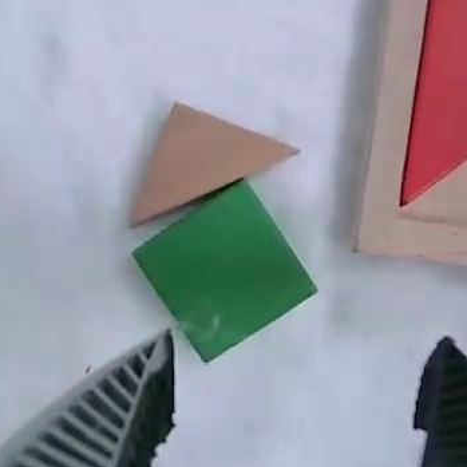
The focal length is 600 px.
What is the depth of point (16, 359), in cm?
16.5
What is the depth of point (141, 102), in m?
0.16
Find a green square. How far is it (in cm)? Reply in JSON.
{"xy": [225, 269], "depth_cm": 15.2}
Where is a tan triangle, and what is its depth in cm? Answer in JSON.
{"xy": [205, 161], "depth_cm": 15.0}
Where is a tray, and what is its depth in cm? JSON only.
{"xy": [387, 99], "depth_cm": 14.7}
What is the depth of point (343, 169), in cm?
15.7
